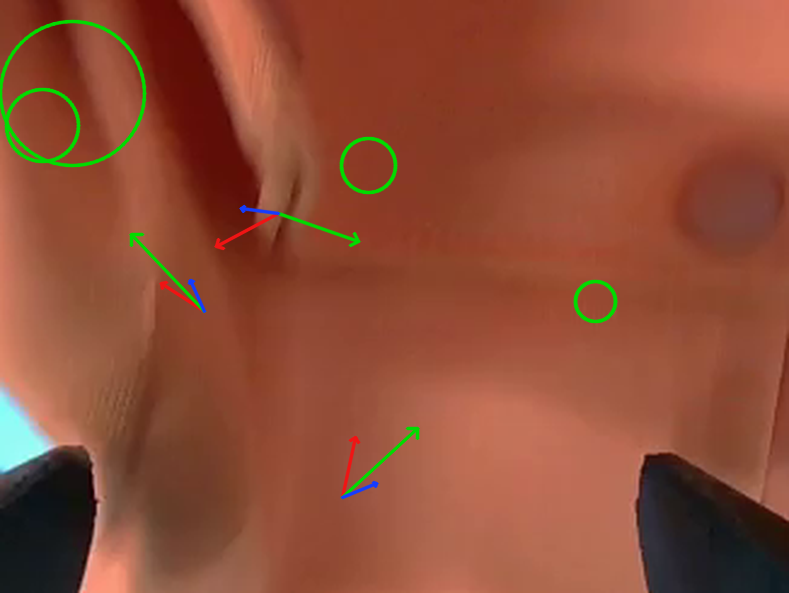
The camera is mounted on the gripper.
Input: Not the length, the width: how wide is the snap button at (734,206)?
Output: I'd put it at 1.6 cm.
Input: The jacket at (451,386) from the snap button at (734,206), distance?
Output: Close to 6.5 cm.
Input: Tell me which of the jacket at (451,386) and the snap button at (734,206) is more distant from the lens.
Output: The jacket lies farther out.
